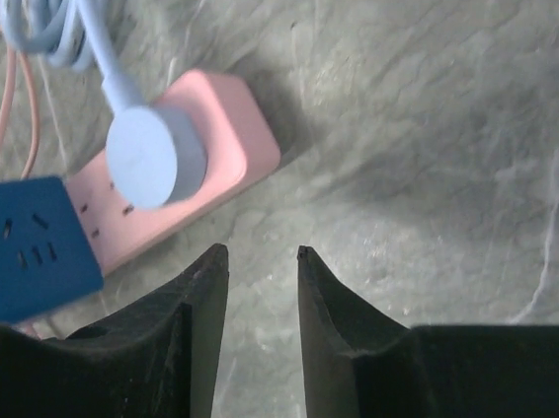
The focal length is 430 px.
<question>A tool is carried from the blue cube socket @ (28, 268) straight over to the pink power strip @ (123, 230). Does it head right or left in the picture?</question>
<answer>Right.</answer>
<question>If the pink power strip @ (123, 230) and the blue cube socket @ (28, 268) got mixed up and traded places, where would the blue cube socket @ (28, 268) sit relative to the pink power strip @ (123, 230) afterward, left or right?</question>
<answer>Right.</answer>
